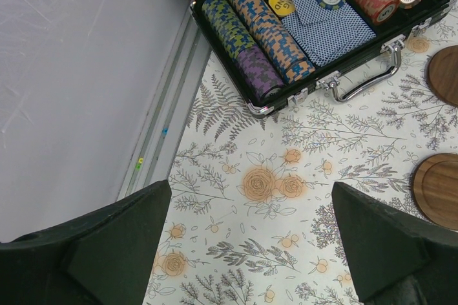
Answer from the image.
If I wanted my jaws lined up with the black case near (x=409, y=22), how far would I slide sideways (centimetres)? 19.6 cm right
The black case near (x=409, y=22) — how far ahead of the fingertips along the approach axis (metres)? 0.265 m
